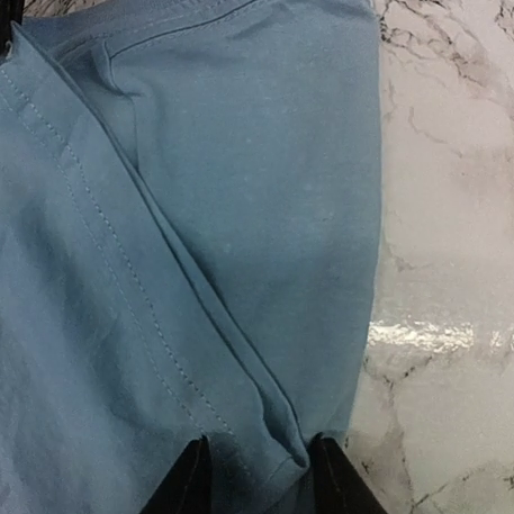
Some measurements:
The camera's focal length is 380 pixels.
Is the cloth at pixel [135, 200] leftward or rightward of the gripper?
left
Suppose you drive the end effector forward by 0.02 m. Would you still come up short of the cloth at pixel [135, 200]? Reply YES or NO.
YES
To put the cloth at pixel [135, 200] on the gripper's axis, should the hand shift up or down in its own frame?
up
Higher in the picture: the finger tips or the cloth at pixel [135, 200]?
the cloth at pixel [135, 200]
